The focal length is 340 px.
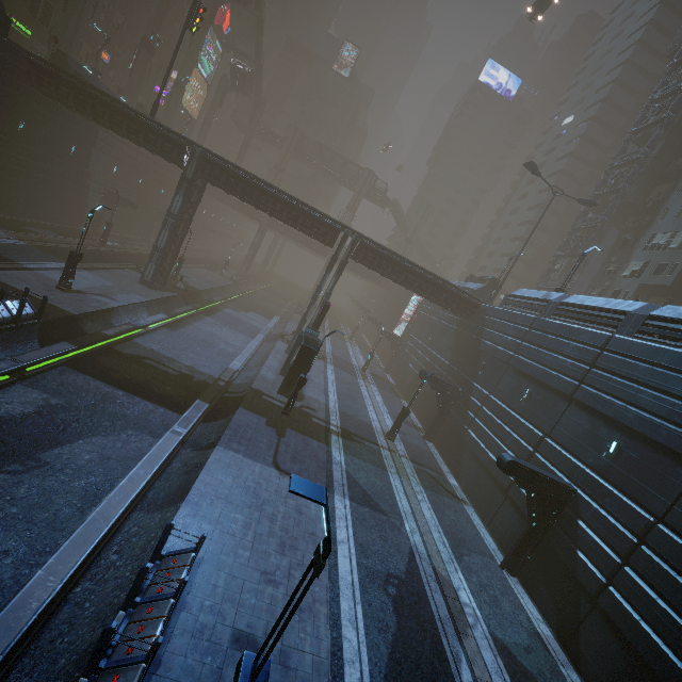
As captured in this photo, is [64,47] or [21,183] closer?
[21,183]

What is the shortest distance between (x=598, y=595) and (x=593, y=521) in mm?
2451

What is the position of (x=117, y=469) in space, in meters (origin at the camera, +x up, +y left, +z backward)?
(-4.47, 7.76, -11.86)

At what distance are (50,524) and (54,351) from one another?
8.88 meters

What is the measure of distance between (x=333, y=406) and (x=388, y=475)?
696cm

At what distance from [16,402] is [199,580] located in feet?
32.4

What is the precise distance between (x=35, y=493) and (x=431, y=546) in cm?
1416

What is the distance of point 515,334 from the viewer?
933 inches

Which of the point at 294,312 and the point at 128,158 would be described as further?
the point at 294,312

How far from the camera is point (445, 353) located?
1286 inches

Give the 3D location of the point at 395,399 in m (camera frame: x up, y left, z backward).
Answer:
(-5.90, -5.57, -34.62)

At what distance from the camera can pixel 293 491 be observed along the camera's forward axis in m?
4.34

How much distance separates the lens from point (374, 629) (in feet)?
31.8

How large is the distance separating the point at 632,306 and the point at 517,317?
7.48 meters

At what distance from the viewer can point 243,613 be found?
27.5 feet

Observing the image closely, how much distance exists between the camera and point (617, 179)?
129 ft

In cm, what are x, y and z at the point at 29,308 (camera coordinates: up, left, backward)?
(150, 1438, -1573)

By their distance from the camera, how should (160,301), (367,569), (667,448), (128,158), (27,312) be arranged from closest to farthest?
(367,569) < (667,448) < (27,312) < (160,301) < (128,158)

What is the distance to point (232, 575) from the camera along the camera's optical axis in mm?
9117

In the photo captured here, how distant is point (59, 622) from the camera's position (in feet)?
24.1

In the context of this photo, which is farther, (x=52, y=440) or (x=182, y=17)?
(x=182, y=17)

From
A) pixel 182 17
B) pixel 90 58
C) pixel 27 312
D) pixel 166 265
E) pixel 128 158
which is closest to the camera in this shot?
pixel 27 312

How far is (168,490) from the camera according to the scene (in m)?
11.7
